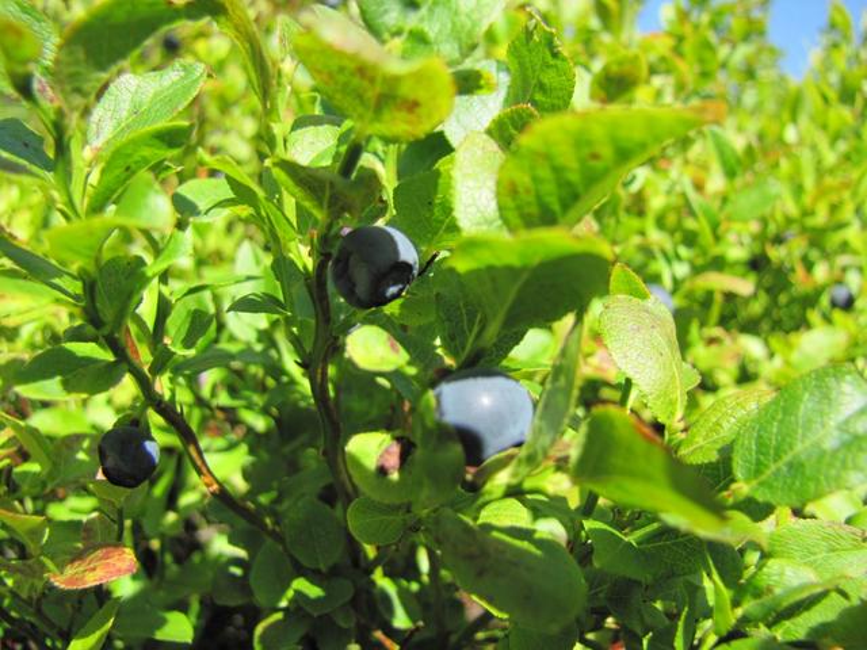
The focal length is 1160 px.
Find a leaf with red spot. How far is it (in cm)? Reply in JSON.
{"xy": [96, 568], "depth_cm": 11.4}
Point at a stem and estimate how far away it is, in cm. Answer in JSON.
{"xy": [329, 345], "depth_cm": 11.1}
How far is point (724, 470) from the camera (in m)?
0.105
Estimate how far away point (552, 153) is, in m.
0.086
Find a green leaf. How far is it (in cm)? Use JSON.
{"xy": [584, 160], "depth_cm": 8.6}
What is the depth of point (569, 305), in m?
0.094
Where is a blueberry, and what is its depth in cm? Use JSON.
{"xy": [484, 412], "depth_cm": 9.2}
